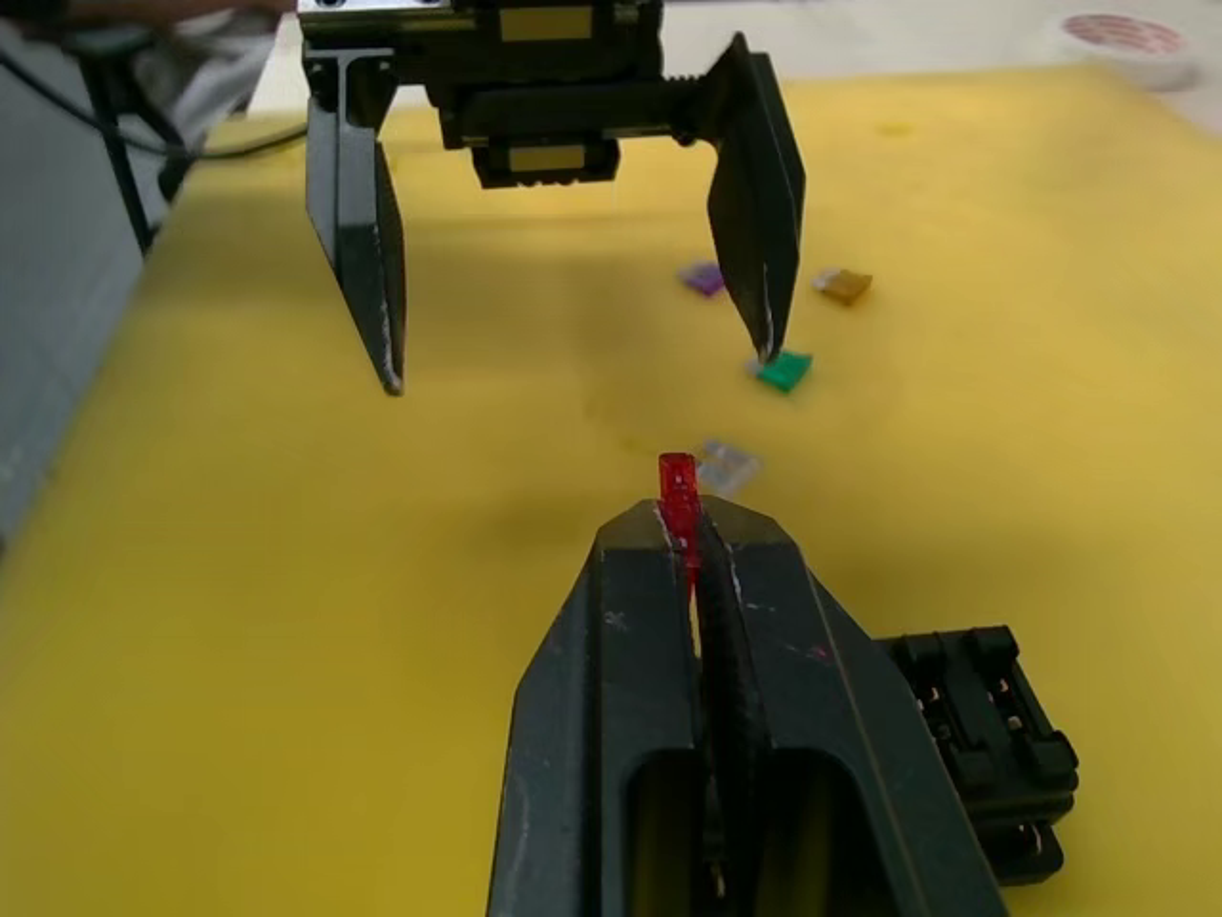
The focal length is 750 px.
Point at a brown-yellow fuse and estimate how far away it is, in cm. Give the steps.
Pixel: (837, 285)
Endpoints: (816, 280), (864, 291)
Size in the image = sqrt((864 - 816)**2 + (291 - 280)**2) = 49 px
Real size ~ 1.8 cm
Depth = focal length * real size / size in the image = 750 * 1.8 / 49 = 27.6 cm
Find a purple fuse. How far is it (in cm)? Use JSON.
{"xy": [701, 276], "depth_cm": 26.8}
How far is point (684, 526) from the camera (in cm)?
9.2
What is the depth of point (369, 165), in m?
0.146
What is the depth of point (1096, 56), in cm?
50.8
